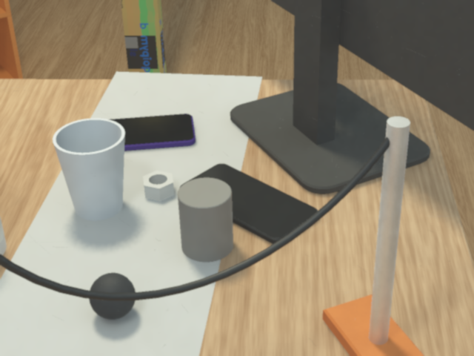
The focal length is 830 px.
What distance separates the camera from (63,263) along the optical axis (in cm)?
82.1

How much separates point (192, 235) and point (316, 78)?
0.25m

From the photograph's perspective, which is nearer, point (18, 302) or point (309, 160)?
point (18, 302)

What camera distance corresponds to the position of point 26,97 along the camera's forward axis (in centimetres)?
112.1

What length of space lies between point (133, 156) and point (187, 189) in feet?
0.65

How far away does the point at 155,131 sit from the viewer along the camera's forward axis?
101.8 cm

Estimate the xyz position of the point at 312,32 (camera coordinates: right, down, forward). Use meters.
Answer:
(0.083, -0.161, 0.916)

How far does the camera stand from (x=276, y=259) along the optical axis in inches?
32.22

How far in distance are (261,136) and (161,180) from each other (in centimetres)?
14.5

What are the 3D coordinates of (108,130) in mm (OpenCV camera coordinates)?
(-136, -51, 882)

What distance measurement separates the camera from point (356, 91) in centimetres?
111.2

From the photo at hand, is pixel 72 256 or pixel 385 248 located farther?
pixel 72 256

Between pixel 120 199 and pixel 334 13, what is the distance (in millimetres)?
304

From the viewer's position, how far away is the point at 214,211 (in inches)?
30.92

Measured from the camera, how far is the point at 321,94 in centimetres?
94.4

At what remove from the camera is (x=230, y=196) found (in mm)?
797

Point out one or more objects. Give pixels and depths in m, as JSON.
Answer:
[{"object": "ball", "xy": [112, 286], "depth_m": 0.730}, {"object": "cup", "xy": [92, 169], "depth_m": 0.836}]

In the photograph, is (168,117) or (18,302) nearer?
(18,302)
